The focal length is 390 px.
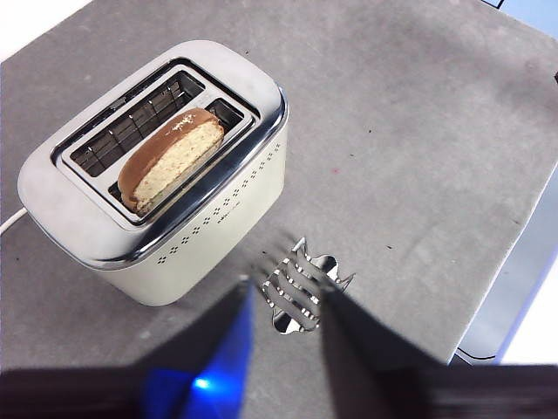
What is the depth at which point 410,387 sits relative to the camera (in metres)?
0.061

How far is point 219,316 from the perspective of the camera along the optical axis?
0.331 ft

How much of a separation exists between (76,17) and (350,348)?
2.587 feet

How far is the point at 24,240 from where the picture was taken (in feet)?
1.695

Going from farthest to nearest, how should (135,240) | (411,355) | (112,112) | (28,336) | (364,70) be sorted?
(364,70), (28,336), (112,112), (135,240), (411,355)

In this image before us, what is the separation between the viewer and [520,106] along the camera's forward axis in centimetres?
62.4

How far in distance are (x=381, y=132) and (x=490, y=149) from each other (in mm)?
161

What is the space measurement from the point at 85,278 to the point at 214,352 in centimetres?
47.6

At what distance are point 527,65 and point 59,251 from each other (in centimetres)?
76.8

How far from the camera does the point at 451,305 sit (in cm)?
49.1

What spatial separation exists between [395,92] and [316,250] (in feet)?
0.981

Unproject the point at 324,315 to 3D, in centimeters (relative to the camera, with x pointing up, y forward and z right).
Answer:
(-3.0, 11.4, 1.1)

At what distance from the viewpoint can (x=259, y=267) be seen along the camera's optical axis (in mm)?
509

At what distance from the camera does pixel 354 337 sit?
8.9 cm

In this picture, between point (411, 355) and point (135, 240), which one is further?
point (135, 240)

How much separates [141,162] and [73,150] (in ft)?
0.363

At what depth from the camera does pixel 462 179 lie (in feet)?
1.860

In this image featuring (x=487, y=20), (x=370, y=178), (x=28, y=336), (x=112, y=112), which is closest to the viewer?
(x=112, y=112)

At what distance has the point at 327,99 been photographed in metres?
0.626

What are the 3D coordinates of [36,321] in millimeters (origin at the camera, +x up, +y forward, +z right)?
(-133, 474, -297)

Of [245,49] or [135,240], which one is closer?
[135,240]

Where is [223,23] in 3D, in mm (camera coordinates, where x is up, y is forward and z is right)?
(324, 689, -107)

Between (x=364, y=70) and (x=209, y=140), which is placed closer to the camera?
(x=209, y=140)

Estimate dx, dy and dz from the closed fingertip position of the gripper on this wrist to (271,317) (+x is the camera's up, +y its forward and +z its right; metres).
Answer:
(-0.104, 0.351, -0.017)

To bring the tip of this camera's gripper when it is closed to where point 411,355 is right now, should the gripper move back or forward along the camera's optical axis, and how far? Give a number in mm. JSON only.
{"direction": "back", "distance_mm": 51}

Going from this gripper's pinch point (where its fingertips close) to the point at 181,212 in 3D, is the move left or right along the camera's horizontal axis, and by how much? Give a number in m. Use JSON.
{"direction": "left", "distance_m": 0.090}

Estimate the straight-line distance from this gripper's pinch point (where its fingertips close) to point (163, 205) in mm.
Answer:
235
